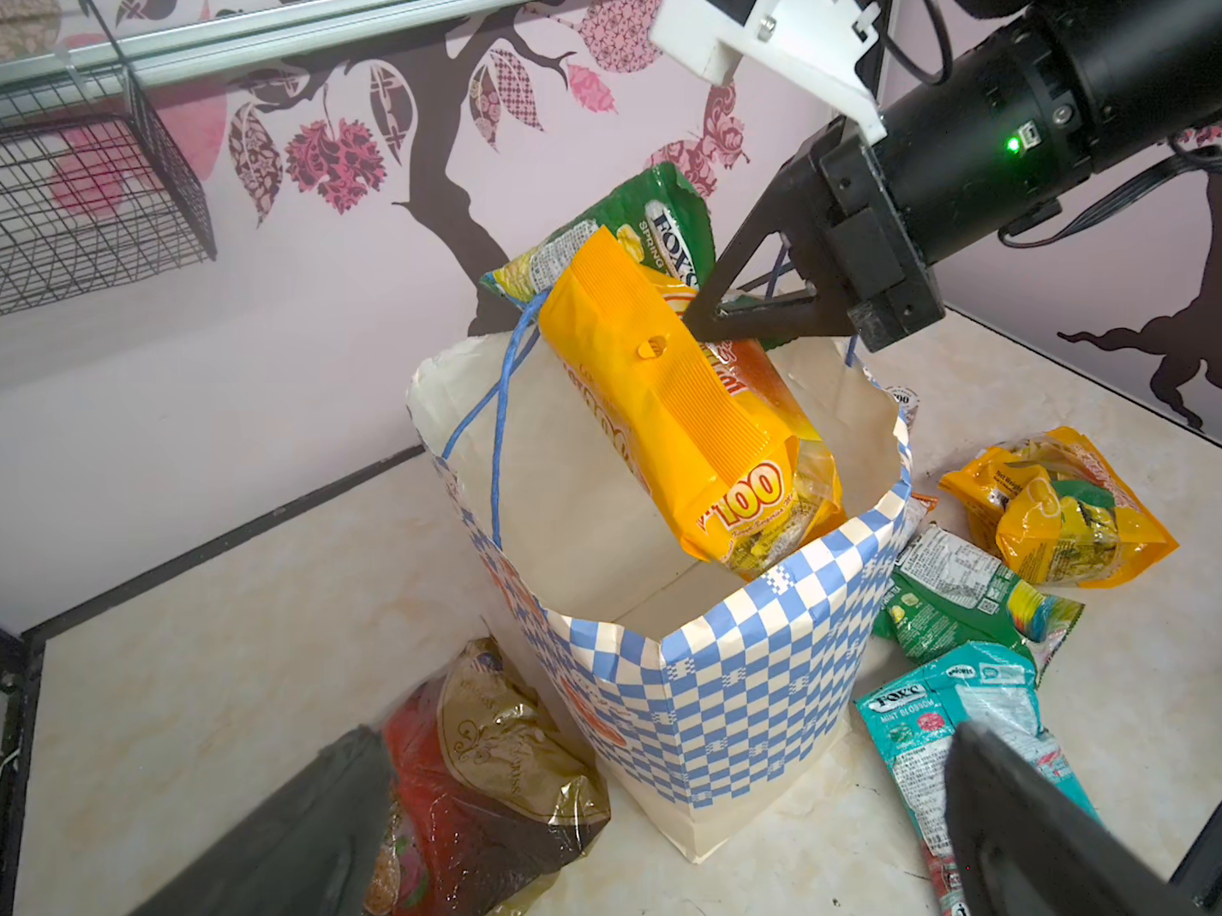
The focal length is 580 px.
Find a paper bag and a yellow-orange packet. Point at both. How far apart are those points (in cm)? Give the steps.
Paper bag: pixel (697, 667), depth ≈ 24.2 cm
Yellow-orange packet: pixel (721, 446), depth ≈ 22.0 cm
Offset across the image ≈ 8.8 cm
Depth offset = 24.2 − 22.0 = 2.2 cm
Total distance = √(offset across the image² + depth offset²) = √(8.8² + 2.2²) = 9.1 cm
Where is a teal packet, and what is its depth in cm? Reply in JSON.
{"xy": [978, 681], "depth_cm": 44.3}
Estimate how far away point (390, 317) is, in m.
0.658
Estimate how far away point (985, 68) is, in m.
0.186
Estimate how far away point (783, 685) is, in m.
0.284
